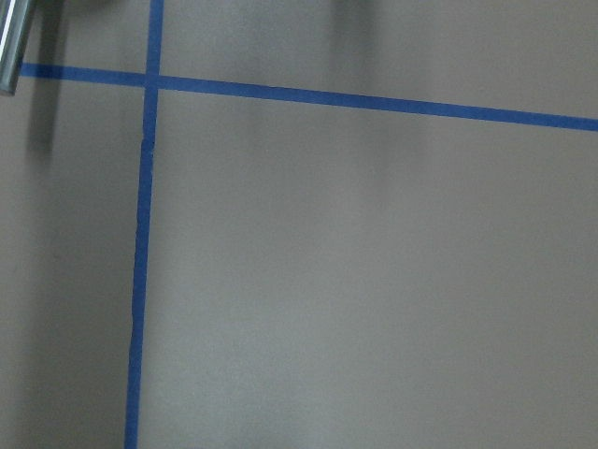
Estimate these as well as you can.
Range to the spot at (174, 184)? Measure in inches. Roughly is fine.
About 13 inches from the camera.
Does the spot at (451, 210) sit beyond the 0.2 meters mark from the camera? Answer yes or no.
yes
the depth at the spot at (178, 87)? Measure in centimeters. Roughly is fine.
I'd say 33 centimeters.
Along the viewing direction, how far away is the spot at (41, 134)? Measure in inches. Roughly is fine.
That's 13 inches.
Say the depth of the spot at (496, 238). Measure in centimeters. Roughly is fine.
I'd estimate 36 centimeters.
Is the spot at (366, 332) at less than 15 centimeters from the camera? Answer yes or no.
no
